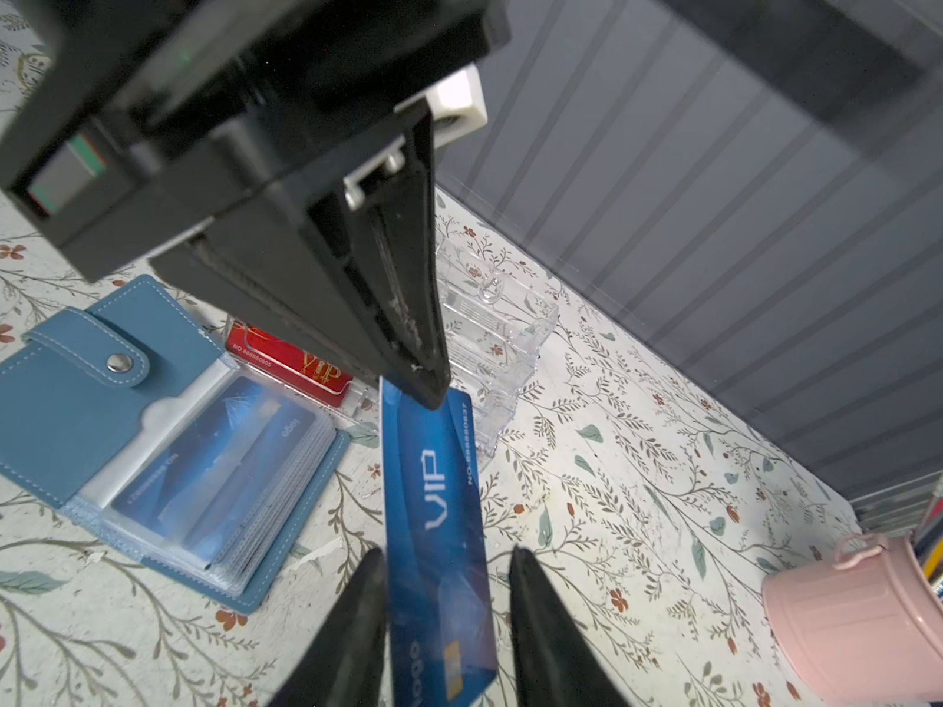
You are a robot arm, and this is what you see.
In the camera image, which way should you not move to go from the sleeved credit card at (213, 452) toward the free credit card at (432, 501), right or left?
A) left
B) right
A
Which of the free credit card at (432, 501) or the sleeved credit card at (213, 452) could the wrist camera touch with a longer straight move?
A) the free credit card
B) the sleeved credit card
B
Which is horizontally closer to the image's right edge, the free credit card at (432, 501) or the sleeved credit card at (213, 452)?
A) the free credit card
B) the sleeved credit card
A
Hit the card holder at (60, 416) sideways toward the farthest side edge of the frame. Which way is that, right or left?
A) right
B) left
A
